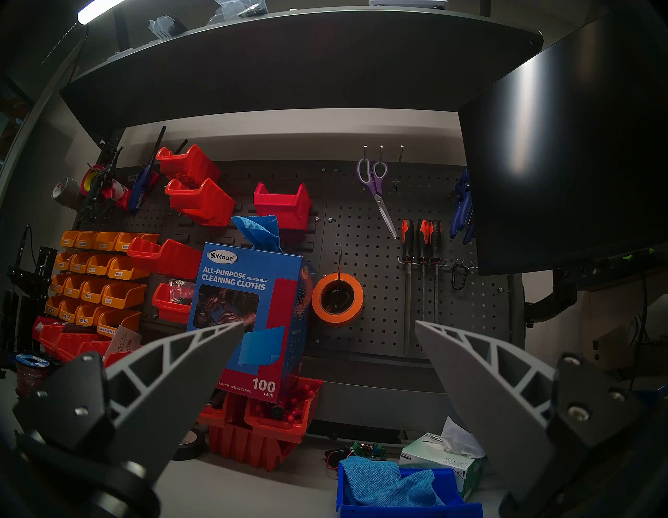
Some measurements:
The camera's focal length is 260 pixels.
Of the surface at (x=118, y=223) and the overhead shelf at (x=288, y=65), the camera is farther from the surface at (x=118, y=223).
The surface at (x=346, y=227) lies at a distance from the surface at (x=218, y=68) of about 21.9 inches.
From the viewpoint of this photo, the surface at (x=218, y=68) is 24.0 inches away.
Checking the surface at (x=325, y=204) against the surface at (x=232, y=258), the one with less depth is the surface at (x=232, y=258).
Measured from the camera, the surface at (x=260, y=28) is 19.6 inches away.
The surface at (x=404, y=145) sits 32.1 inches from the camera.
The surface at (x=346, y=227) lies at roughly 25.5 inches from the camera.
